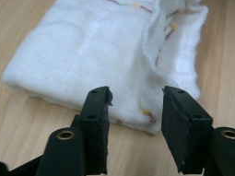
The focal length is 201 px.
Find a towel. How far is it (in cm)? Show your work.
Position in the image: (112, 49)
Edge pixels: (16, 51), (194, 67)
Span in the image = √((194 − 16)² + (67 − 51)²) = 179 px
Actual span ≈ 13.4 cm
Depth = focal length × actual span ÷ span in the image = 201 × 13.4 ÷ 179 = 15.0 cm
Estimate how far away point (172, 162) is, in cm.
13.5
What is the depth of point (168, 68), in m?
0.150
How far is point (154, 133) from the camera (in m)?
0.143
